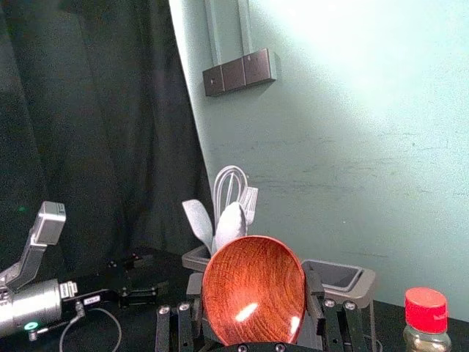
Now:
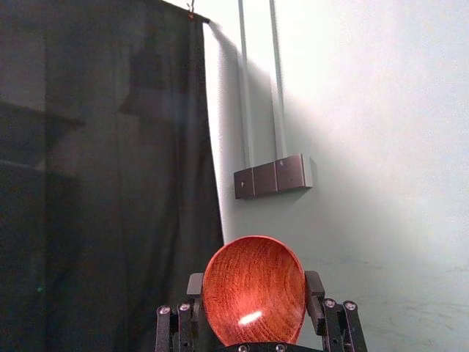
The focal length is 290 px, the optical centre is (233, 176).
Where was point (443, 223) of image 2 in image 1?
[378, 100]
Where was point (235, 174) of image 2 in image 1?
[204, 72]
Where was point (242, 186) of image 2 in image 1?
[212, 83]
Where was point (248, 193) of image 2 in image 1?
[217, 90]
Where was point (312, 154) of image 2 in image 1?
[276, 48]
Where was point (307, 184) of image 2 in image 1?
[272, 77]
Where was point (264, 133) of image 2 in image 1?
[229, 29]
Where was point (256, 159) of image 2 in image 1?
[223, 56]
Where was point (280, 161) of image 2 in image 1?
[247, 56]
